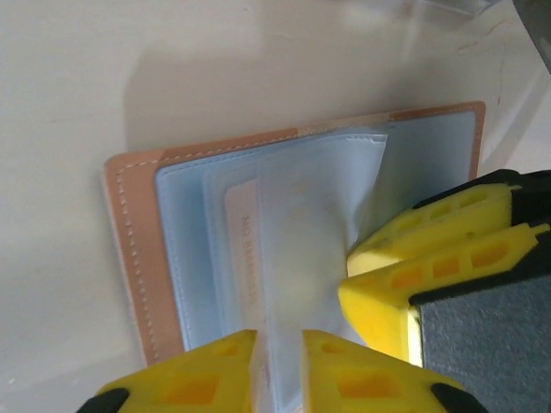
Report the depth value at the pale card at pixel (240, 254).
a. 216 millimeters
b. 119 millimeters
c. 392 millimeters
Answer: b. 119 millimeters
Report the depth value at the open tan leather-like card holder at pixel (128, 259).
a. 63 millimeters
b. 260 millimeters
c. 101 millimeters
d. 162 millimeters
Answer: c. 101 millimeters
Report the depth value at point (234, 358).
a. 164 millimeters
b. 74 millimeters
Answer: b. 74 millimeters
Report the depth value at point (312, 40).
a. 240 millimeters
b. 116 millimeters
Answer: b. 116 millimeters
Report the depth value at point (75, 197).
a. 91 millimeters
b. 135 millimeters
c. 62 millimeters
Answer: a. 91 millimeters
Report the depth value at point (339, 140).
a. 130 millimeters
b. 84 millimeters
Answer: a. 130 millimeters
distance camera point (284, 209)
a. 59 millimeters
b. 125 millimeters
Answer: b. 125 millimeters
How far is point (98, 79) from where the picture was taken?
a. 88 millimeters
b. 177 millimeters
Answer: a. 88 millimeters
